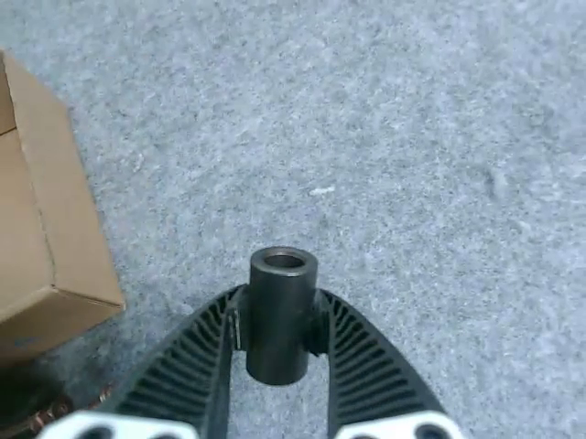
The object referred to as the dark cylindrical sleeve near x=279, y=320 is roughly 0.041m long.
The depth of the dark cylindrical sleeve near x=279, y=320 is 0.117m.
For the dark cylindrical sleeve near x=279, y=320, the width is 0.017m.
